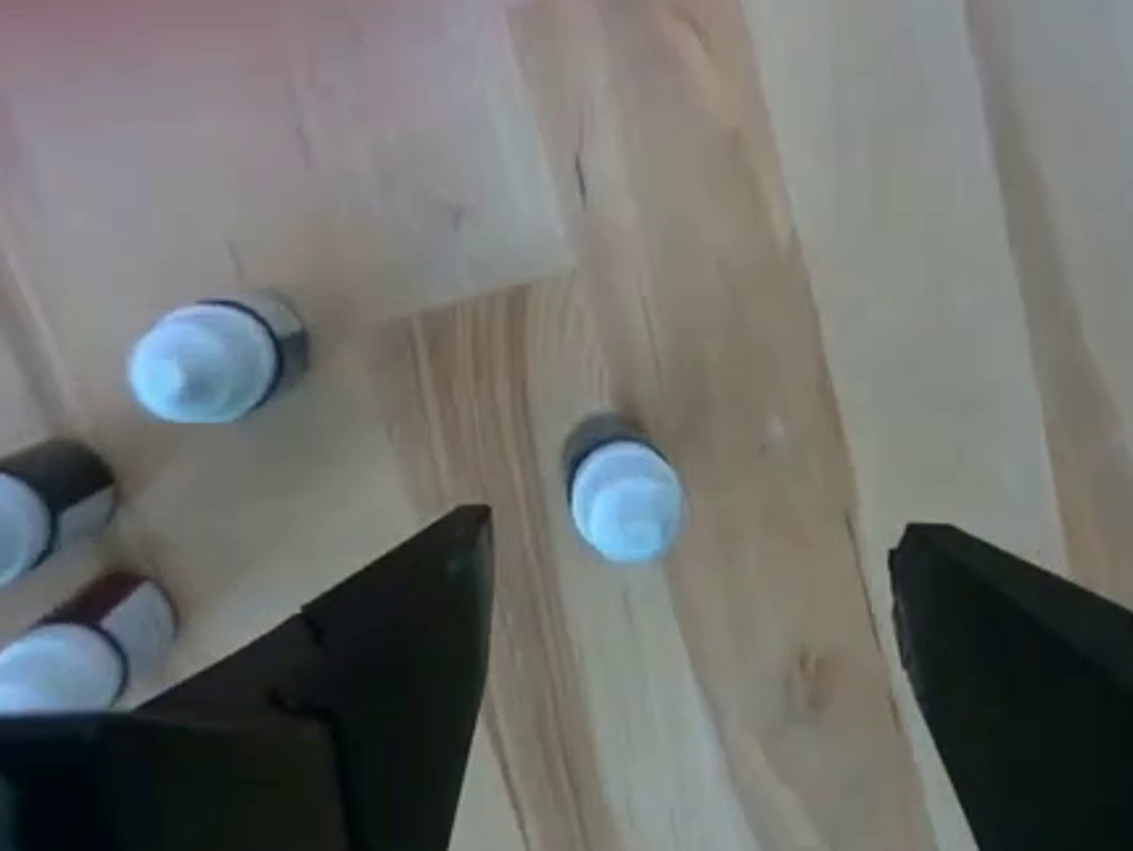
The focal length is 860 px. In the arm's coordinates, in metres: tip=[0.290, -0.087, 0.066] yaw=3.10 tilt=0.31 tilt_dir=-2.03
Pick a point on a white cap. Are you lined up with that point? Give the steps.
White cap: at (627, 487)
Going straight down, the gripper lands at: (676, 518)
Offset right in the picture: about -0.007 m
Offset up in the picture: about 0.005 m
Picture right, in the arm's axes = (cos(yaw), sin(yaw)) = (cos(3.10), sin(3.10)) = (-0.999, 0.042)
Picture up, in the arm's axes = (-sin(yaw), cos(yaw)) = (-0.042, -0.999)
Move = offset right * picture right + offset up * picture up = -0.007 * (-0.999, 0.042) + 0.005 * (-0.042, -0.999) = (0.007, -0.005) m
Target = tip + move = (0.290, -0.087) + (0.007, -0.005) = (0.297, -0.092) m
Distance to move = sqrt(0.007^2 + (-0.005)^2) = 0.009 m
Lined up (within 0.02 m)? 0.009 < 0.02, so yes
